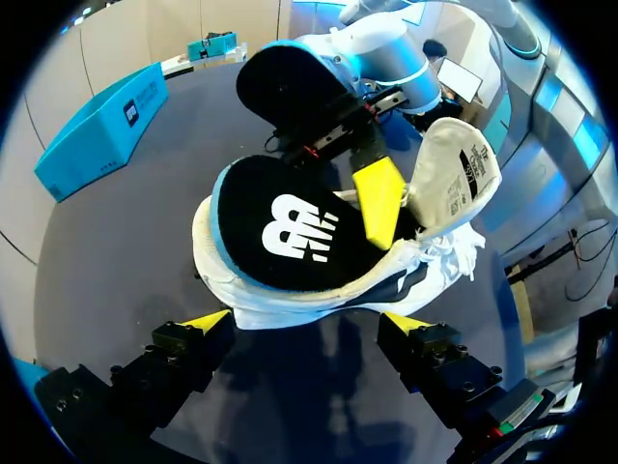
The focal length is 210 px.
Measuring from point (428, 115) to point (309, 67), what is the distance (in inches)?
85.24

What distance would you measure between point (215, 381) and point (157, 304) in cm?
10.2

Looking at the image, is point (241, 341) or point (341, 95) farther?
point (241, 341)

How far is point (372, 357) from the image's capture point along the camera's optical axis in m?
0.169

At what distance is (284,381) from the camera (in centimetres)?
15.2

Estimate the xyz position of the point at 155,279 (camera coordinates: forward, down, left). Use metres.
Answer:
(0.180, 0.048, 0.170)

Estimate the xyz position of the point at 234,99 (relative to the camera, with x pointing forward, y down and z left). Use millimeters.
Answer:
(386, -330, 175)

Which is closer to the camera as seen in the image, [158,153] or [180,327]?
[180,327]

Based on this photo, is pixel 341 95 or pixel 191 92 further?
pixel 191 92

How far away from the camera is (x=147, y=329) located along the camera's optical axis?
152 millimetres

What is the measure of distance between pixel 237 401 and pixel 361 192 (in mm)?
202

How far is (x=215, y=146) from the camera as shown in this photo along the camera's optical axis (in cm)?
29.0

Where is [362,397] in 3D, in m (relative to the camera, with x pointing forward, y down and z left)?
(0.147, 0.156, -0.054)

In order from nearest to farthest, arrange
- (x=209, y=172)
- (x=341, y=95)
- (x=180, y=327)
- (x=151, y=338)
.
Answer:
(x=180, y=327)
(x=341, y=95)
(x=151, y=338)
(x=209, y=172)

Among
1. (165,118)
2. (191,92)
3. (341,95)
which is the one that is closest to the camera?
(341,95)

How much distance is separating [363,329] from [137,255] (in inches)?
10.87

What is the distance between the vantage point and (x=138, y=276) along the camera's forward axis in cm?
17.7

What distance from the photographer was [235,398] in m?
0.137

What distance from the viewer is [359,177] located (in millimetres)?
103

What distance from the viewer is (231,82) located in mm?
450

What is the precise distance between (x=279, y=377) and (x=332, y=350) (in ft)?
0.185

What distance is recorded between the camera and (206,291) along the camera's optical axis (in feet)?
0.605

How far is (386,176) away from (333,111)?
0.232ft
